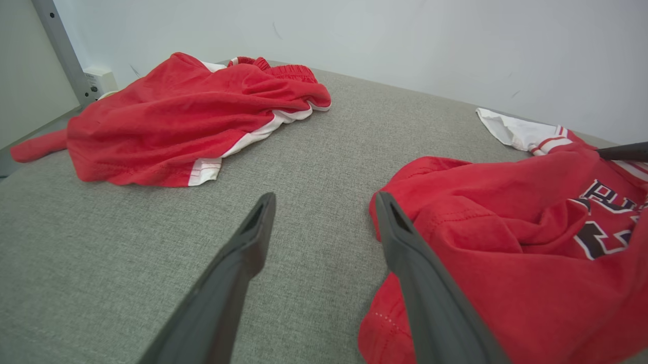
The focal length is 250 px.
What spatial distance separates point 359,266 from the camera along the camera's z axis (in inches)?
6.51

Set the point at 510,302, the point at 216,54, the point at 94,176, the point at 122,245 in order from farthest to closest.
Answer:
the point at 216,54, the point at 94,176, the point at 122,245, the point at 510,302

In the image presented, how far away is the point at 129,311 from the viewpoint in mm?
139

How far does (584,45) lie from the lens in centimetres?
47.0

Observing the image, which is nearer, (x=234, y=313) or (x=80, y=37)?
(x=234, y=313)

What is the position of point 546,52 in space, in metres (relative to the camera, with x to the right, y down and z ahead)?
(0.455, -0.266, 0.494)

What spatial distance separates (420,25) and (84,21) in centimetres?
88.0

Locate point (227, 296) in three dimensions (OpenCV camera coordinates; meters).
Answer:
(-0.026, 0.031, 0.065)

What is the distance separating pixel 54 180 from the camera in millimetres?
195

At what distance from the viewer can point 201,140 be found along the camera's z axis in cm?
20.6

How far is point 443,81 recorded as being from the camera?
22.40 inches

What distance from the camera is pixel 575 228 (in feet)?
0.550

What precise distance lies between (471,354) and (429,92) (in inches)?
24.78

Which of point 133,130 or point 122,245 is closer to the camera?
point 122,245

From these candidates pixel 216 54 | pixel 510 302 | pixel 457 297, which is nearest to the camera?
pixel 457 297

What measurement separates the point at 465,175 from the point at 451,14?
479 mm

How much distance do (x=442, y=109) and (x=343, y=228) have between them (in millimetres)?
269

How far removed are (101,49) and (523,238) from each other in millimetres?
1032

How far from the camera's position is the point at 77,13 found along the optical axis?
0.639m

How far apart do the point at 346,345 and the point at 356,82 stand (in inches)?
14.40

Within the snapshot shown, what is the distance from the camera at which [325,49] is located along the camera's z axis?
58.2cm

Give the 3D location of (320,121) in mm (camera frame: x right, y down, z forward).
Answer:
(-5, -68, 279)
